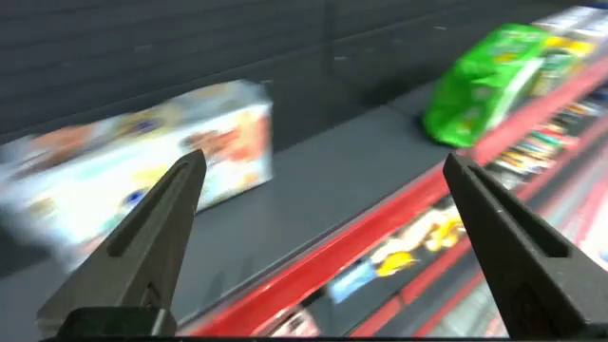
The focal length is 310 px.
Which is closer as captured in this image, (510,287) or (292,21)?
(510,287)

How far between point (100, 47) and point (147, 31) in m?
0.064

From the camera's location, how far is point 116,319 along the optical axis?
66 millimetres

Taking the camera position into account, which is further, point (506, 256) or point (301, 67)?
point (301, 67)

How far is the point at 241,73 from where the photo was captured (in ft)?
1.788

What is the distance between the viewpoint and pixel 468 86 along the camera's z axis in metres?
0.373

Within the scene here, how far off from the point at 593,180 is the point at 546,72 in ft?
5.234

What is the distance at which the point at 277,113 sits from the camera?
0.511 meters

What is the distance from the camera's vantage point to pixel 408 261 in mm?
781

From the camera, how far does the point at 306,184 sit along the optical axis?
1.268 ft

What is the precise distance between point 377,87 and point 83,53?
44.6 centimetres

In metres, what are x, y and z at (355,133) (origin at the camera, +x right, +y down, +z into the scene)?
(0.075, -0.063, 0.457)

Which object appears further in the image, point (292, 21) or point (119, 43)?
point (292, 21)

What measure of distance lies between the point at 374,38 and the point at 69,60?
1.808 feet

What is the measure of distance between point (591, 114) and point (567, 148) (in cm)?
30.5

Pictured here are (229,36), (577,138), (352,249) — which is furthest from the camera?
(577,138)

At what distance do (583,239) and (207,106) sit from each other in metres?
1.787

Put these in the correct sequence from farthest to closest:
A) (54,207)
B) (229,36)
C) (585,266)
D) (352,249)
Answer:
1. (229,36)
2. (352,249)
3. (54,207)
4. (585,266)

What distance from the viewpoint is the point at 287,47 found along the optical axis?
1.879 ft

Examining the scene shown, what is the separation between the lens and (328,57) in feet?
2.079

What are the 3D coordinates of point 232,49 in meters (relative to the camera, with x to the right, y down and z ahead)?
(-0.117, -0.208, 0.515)

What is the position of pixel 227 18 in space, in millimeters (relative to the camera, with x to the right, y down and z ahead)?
(-118, -245, 488)

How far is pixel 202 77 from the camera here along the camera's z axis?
51.0 cm
